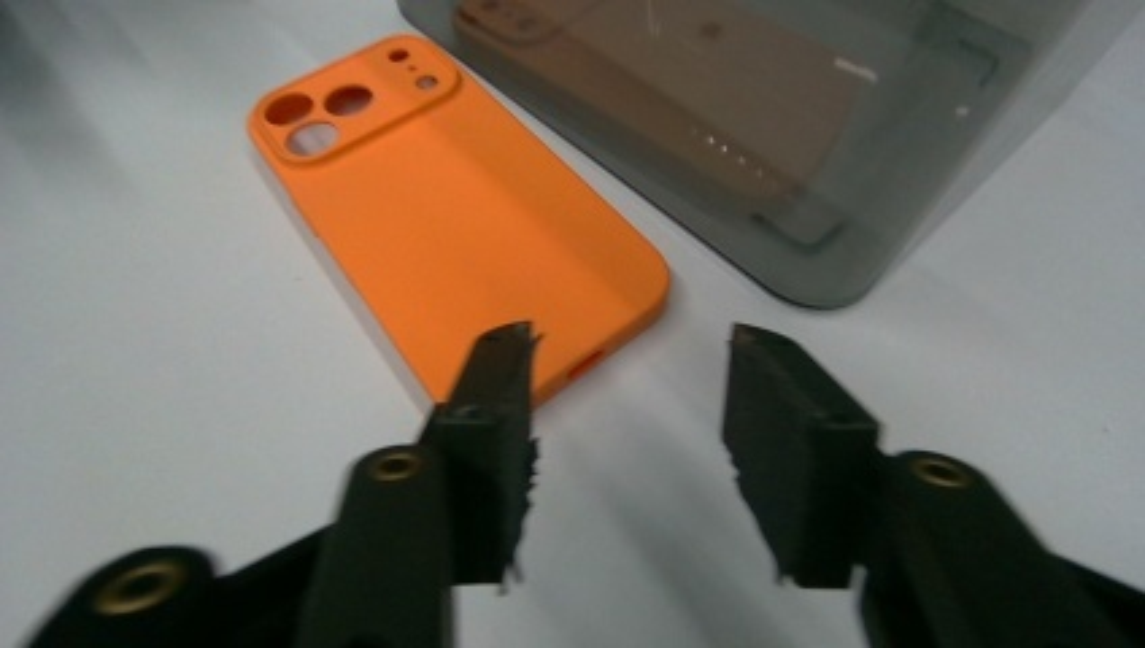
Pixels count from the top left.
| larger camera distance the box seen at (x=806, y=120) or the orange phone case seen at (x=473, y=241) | box |
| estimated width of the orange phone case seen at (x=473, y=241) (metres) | 0.072 |
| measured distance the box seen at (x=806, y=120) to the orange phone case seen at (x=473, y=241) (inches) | 4.9 |
